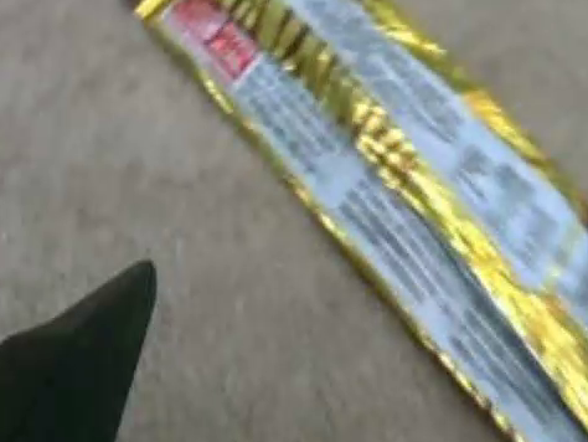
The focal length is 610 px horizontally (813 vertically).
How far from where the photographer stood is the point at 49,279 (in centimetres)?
16.6

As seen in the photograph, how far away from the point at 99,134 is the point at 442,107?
10.6 cm

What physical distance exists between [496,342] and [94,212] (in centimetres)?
11.5

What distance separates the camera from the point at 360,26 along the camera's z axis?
202 millimetres

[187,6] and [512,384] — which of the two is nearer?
[512,384]

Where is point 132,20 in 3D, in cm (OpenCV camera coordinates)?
(-5.2, -4.9, 20.2)

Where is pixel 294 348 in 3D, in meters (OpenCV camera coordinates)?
(0.001, 0.026, 0.166)

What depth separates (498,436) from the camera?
0.162m

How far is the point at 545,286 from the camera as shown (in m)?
0.172

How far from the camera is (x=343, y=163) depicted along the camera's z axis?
0.601ft

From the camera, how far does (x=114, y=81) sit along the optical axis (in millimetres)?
192

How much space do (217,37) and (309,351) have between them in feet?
0.270

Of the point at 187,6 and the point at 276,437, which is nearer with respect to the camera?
the point at 276,437

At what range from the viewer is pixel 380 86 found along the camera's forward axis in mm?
192

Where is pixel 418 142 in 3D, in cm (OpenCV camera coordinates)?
(3.9, -1.8, 18.7)

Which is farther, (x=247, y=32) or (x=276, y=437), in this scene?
(x=247, y=32)

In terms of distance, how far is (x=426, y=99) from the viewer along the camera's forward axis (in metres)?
0.195

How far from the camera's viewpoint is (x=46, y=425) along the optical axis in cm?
8.7

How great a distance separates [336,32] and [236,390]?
0.092 metres

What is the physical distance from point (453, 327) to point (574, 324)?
0.118 feet

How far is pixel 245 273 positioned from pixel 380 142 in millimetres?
51
